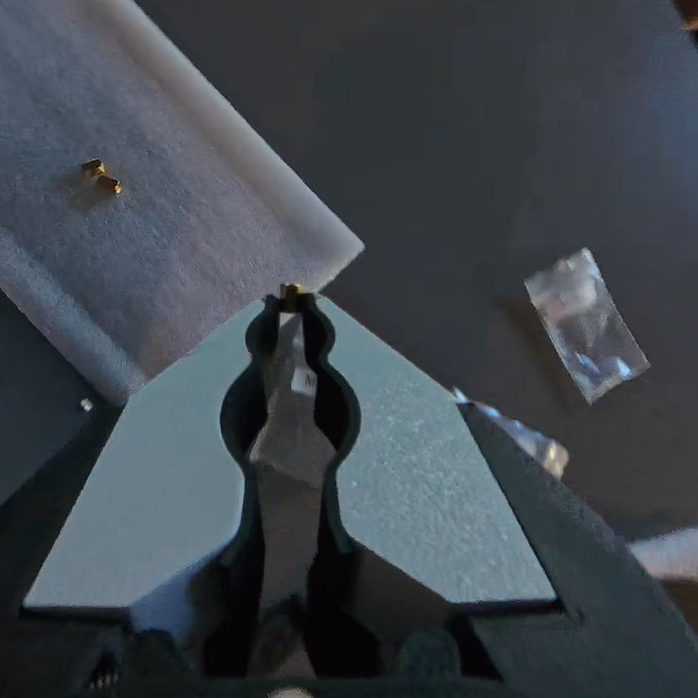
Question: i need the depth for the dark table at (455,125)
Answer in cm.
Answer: 26.5 cm

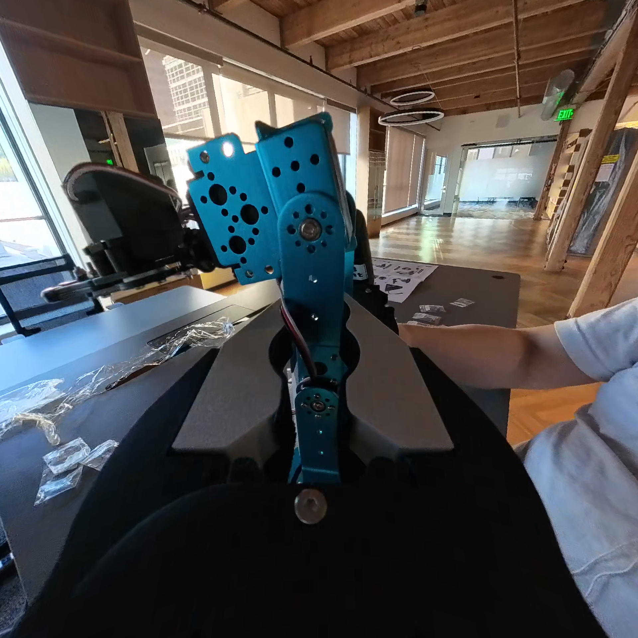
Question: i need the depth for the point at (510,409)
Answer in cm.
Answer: 170.9 cm

